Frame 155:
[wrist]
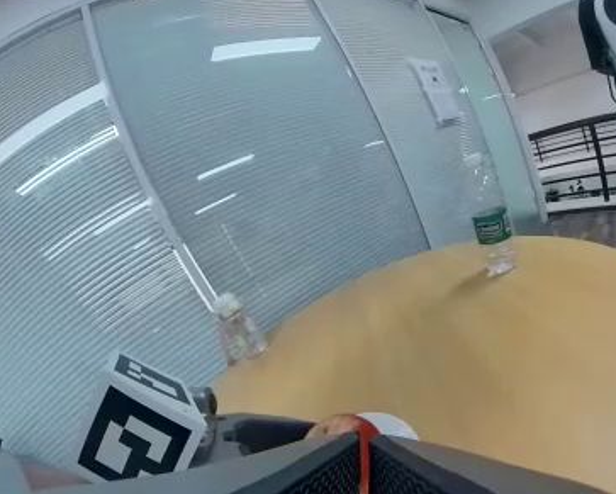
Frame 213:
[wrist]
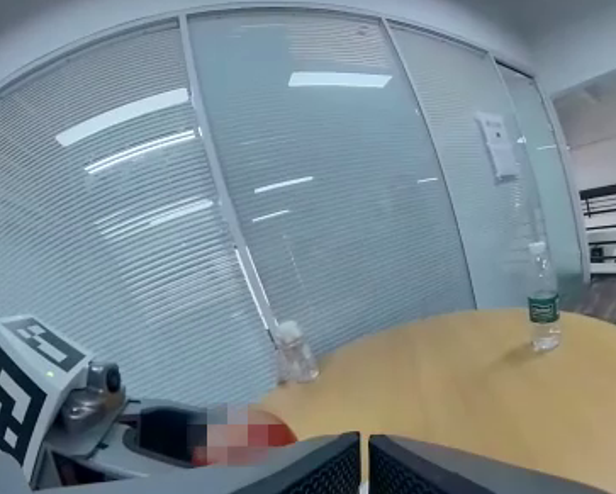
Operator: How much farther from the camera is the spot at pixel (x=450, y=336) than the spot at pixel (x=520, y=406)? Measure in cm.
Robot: 34.2 cm
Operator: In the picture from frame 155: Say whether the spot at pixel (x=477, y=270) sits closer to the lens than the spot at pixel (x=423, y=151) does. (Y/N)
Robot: Y
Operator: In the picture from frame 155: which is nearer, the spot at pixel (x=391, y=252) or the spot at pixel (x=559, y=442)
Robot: the spot at pixel (x=559, y=442)
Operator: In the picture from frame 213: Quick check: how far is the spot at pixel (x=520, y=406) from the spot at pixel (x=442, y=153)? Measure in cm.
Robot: 133.7 cm
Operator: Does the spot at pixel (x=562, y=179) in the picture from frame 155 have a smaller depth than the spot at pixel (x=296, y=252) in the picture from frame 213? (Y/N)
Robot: N
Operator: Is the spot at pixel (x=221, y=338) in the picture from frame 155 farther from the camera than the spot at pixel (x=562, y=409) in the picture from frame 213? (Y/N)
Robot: Y
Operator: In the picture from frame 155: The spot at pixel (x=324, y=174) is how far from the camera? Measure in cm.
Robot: 111.6 cm
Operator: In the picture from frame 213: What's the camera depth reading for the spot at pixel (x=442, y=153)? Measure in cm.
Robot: 127.9 cm
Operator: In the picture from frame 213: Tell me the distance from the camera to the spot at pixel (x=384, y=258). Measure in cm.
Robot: 109.6 cm
